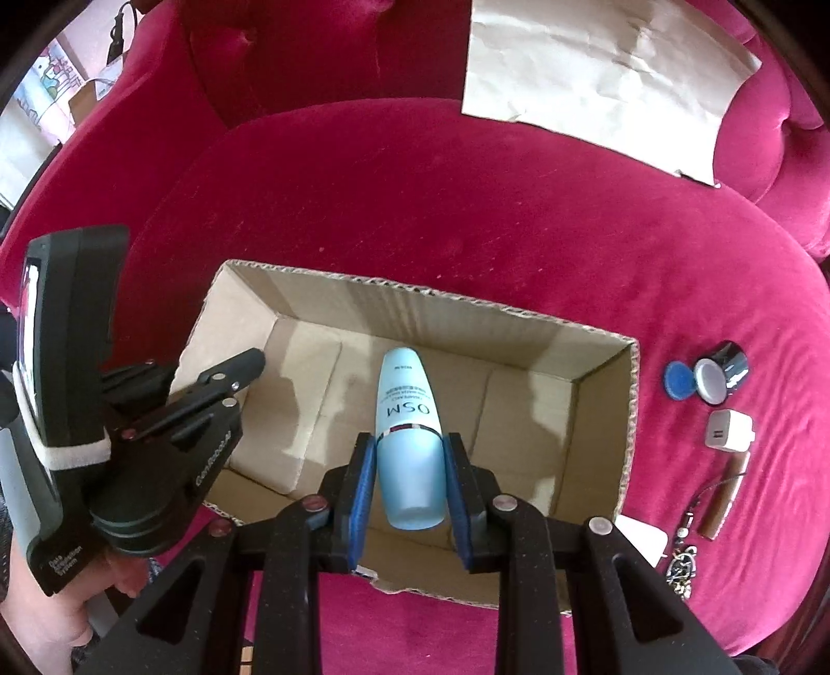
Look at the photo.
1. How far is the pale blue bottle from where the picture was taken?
approximately 114 mm
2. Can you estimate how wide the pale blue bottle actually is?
approximately 24 mm
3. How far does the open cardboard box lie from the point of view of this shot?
approximately 104 mm
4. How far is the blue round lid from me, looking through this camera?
approximately 161 mm
